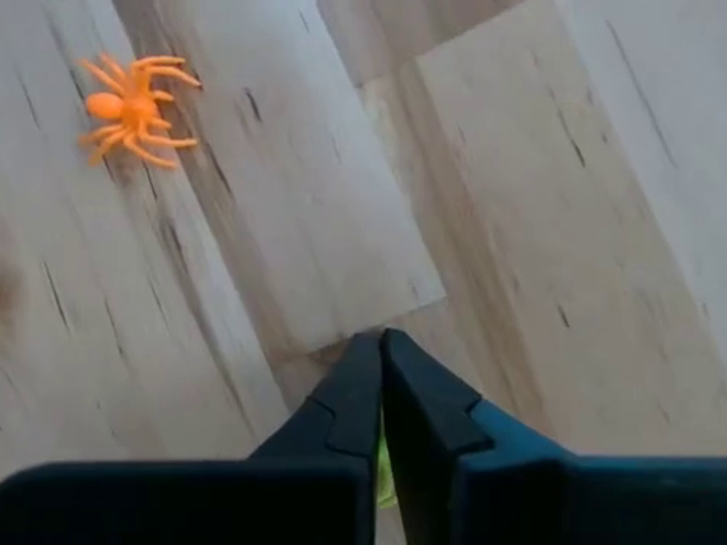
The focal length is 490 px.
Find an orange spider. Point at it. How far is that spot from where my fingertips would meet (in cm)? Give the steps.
Where the fingertips would meet: pixel (387, 356), depth ≈ 10.9 cm
Orange spider: pixel (134, 108), depth ≈ 9.2 cm
Ahead = object depth - fingertip depth = 9.2 - 10.9 = -1.7 cm
Right of the fingertips ≈ -5.0 cm
Down from the fingertips ≈ -5.0 cm
Total distance = √(ahead² + right² + down²) = √((-1.7)² + (-5.0)² + (-5.0)²) = 7.3 cm
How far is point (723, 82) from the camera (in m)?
0.077
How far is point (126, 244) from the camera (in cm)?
9.7
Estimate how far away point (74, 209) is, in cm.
9.7
